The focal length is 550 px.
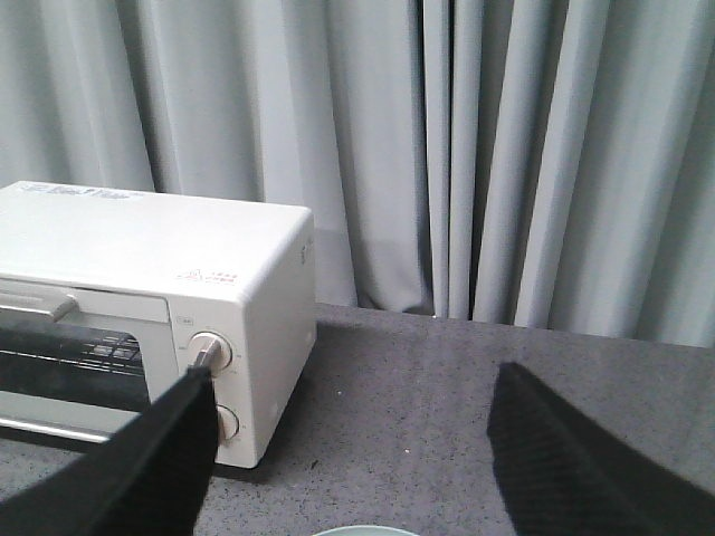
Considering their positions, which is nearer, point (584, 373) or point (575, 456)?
point (575, 456)

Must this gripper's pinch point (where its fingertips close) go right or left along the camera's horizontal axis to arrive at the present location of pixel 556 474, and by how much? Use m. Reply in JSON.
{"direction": "right", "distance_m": 0.028}

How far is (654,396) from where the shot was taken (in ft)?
2.034

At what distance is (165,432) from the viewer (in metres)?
0.085

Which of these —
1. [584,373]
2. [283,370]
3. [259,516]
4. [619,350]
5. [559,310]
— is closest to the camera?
[259,516]

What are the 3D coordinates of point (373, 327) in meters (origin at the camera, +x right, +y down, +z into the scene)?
(0.016, 0.097, 0.738)

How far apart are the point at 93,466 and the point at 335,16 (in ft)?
2.237

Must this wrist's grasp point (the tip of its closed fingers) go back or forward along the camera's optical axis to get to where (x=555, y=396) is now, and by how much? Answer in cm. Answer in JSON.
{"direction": "back", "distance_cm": 2.1}

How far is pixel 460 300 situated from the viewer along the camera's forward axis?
0.765 m

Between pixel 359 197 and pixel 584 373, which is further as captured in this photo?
pixel 359 197

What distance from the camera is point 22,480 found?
1.656 ft

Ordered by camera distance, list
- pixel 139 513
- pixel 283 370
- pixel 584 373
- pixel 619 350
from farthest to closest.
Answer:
pixel 619 350 → pixel 584 373 → pixel 283 370 → pixel 139 513

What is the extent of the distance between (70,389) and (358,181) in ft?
1.392

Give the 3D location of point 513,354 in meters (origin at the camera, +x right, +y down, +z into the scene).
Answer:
(0.190, 0.123, 0.688)

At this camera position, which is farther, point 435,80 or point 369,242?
point 369,242

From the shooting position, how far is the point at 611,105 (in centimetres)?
65.8

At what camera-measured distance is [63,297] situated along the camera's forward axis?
44.6 cm

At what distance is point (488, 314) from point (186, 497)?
2.334 feet

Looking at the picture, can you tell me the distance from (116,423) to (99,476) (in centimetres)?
49.3

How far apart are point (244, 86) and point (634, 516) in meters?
0.745

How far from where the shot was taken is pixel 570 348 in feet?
2.292

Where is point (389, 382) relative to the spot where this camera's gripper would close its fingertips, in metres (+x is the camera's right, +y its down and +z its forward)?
(0.031, 0.116, 0.523)

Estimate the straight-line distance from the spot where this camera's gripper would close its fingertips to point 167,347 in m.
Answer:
0.382

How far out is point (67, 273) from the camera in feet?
1.480

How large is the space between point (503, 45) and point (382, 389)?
1.399 ft

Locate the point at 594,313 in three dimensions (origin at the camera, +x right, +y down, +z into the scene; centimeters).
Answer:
(32.0, 7.8, 75.5)

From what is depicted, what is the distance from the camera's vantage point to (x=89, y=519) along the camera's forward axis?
0.208 ft
